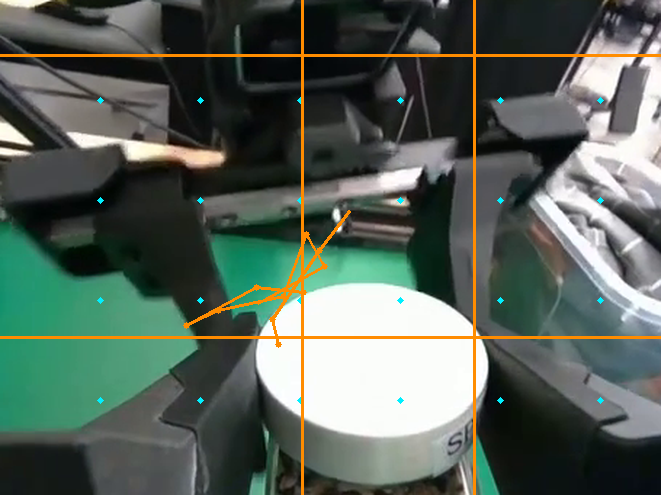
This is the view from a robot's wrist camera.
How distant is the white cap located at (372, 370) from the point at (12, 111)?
Approx. 16.9 inches.
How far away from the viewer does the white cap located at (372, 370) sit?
Approx. 3.3 inches.
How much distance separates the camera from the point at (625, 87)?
Approx. 147.0 inches.
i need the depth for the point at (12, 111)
Approx. 15.2 inches.
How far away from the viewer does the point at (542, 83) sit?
Approx. 73.2 inches.
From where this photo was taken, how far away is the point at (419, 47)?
Approx. 30.1 inches.
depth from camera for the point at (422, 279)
Approx. 6.8 inches.
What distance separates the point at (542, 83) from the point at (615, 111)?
Approx. 98.1 inches.
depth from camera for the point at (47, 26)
Approx. 27.3 inches.
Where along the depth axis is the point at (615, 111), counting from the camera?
Approx. 150.7 inches.
